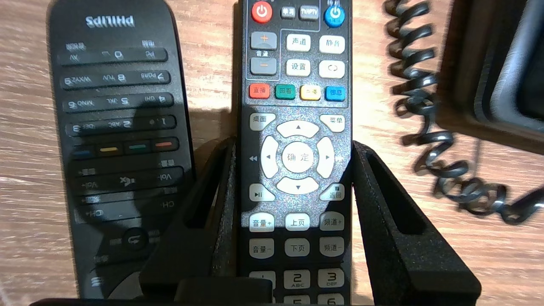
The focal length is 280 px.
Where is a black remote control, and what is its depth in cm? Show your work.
Location: (112, 36)
Opposite edges: (61, 152), (190, 137)
Span in the image = √((190 - 61)² + (152 - 137)²) = 130 px
Real span ≈ 4.7 cm
Distance from the camera = focal length × real span / span in the image = 280 × 4.7 / 130 = 10.1 cm
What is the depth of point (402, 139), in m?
0.139
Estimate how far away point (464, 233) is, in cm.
14.9
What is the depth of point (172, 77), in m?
0.110
